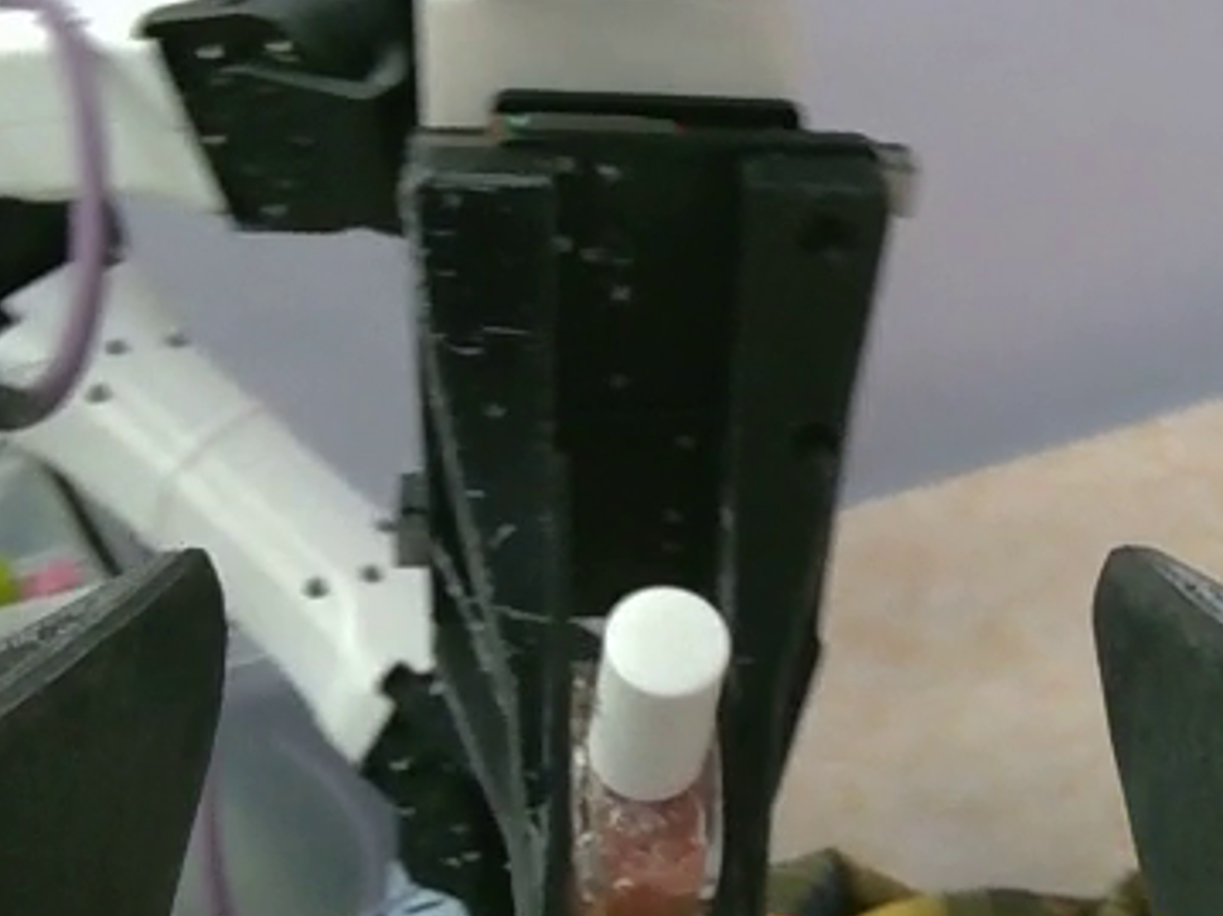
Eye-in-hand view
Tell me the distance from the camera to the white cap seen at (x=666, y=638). 18.3cm
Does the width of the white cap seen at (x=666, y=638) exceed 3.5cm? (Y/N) N
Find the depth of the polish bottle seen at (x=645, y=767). 19.4cm
